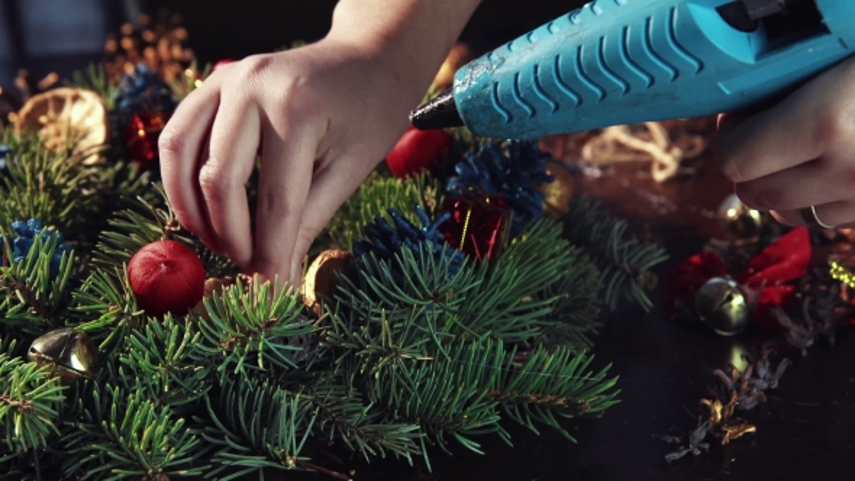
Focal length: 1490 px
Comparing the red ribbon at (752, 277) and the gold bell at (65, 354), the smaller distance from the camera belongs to the gold bell.
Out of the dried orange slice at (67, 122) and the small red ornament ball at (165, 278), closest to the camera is the small red ornament ball.
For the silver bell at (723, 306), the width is 2.7 cm.
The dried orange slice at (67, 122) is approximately 4.7 cm in width.
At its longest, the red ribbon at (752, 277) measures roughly 6.9 cm.
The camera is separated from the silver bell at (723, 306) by 67.5 cm.
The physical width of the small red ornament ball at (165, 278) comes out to 2.9 cm.
